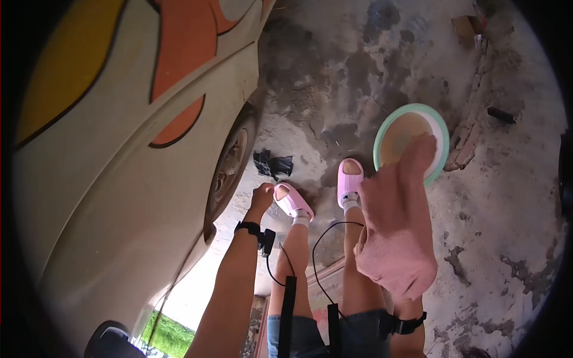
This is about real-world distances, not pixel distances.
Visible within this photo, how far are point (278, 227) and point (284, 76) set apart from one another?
0.75 metres

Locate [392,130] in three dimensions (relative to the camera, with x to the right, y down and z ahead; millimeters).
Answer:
(483, -225, 784)

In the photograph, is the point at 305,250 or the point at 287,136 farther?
the point at 287,136

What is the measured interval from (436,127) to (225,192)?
885 mm

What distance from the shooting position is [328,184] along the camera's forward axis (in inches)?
32.86

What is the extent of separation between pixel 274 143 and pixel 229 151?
218 millimetres

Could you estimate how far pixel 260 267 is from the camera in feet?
3.82

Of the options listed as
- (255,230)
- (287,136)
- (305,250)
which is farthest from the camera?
(287,136)

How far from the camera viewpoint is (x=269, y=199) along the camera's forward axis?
0.53 meters

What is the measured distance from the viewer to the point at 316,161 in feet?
2.59

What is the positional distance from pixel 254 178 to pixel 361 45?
749mm

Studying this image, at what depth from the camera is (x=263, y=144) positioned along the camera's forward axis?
77.9 cm

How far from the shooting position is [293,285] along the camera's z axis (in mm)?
475

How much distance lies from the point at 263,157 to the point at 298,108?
25.5cm

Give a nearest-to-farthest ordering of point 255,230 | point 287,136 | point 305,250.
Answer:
point 255,230 < point 305,250 < point 287,136

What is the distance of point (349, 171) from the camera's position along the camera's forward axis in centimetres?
75.7

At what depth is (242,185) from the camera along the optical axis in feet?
2.89

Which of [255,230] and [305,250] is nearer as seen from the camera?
[255,230]

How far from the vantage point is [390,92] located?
2.043 ft

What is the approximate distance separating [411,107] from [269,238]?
0.64 metres

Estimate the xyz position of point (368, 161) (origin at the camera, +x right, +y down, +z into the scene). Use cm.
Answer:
(32.5, -6.3, 74.2)

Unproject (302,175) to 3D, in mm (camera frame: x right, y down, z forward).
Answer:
(43, -3, 830)
